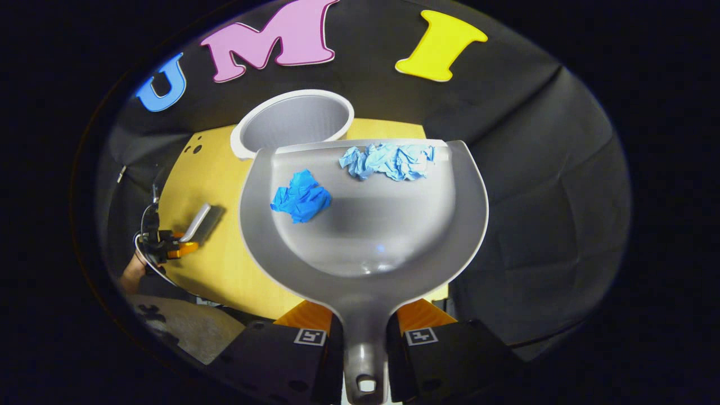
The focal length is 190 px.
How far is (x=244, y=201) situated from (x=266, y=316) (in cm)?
41.4

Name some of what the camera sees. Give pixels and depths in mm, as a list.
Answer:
- dustpan handle (364,337): 73 mm
- bin (292,121): 358 mm

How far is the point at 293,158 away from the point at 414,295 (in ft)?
0.57

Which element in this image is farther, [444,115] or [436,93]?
[444,115]

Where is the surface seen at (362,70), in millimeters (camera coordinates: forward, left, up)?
(329, -4, 392)

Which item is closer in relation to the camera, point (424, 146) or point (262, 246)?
point (262, 246)

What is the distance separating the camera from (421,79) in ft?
1.12

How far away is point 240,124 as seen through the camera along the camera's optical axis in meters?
0.25

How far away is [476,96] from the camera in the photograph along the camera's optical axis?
34.7 centimetres

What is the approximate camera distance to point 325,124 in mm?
374

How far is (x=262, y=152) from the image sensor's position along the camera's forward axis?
156mm

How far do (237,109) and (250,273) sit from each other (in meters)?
0.62

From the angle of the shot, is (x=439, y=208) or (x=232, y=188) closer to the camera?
(x=439, y=208)

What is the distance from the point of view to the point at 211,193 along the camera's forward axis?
453 millimetres

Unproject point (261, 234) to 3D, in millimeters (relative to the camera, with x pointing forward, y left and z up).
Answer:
(134, 84, -26)

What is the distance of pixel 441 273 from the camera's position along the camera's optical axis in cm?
11.2

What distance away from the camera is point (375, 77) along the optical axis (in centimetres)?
35.8

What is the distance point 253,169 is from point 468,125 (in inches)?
26.20
